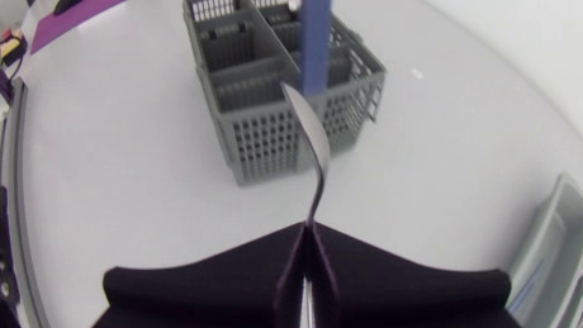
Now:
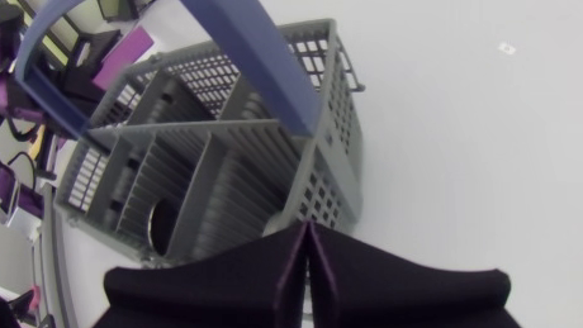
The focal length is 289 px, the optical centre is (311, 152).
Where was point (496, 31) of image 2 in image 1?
[414, 61]
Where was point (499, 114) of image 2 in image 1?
[397, 108]
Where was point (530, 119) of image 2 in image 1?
[418, 116]
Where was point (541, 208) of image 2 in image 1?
[414, 165]
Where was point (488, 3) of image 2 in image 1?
[417, 43]
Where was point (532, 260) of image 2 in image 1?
[403, 192]
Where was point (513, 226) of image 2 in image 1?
[392, 169]
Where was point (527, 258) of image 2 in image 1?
[400, 190]
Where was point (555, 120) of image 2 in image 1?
[436, 122]
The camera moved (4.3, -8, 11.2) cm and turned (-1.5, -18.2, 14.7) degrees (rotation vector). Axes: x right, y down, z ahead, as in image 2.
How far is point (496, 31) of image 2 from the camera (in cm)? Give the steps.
Match in image 1: (414, 61)
Lens distortion: too large to triangulate
Depth by eye: about 26.3 cm
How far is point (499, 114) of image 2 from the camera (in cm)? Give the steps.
Match in image 1: (397, 108)
Lens distortion: too large to triangulate
Depth by eye: about 21.5 cm
